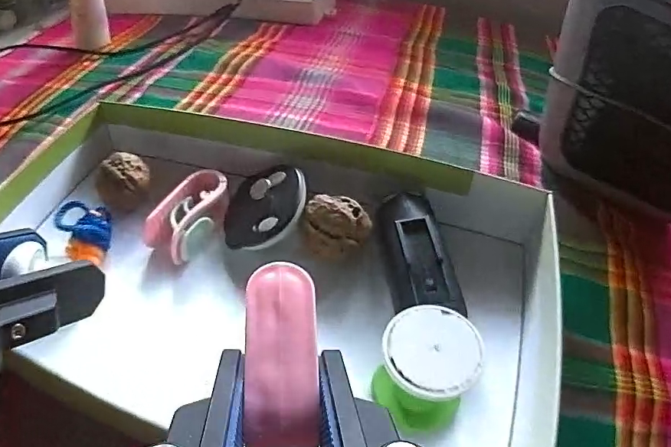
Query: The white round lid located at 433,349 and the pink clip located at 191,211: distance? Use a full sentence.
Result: From the white round lid located at 433,349 to the pink clip located at 191,211 it is 11.9 cm.
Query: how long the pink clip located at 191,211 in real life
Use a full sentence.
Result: The overall length of the pink clip located at 191,211 works out to 4.6 cm.
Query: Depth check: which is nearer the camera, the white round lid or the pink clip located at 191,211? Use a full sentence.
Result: Of the white round lid and the pink clip located at 191,211, the lower depth value goes to the white round lid.
